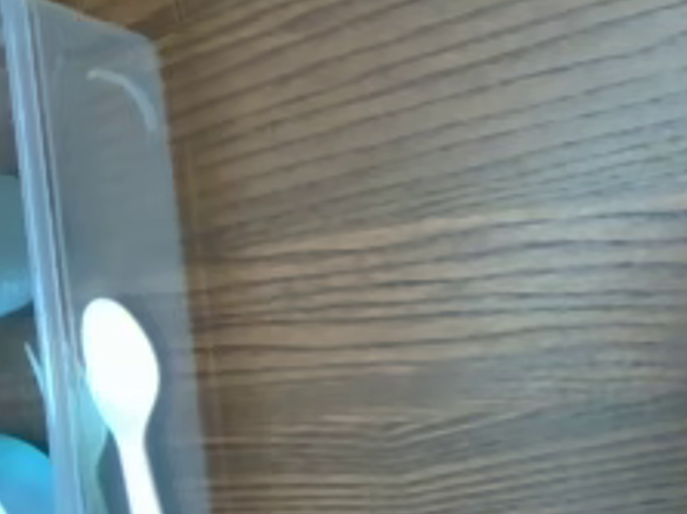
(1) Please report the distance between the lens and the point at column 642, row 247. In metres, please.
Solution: roughly 0.339 m
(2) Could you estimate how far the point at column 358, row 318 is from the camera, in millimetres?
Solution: roughly 382 mm
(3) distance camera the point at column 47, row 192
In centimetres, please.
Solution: roughly 31.7 cm
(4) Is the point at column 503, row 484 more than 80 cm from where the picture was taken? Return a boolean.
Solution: false
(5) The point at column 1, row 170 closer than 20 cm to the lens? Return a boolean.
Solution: false
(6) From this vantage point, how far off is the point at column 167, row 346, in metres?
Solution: roughly 0.404 m
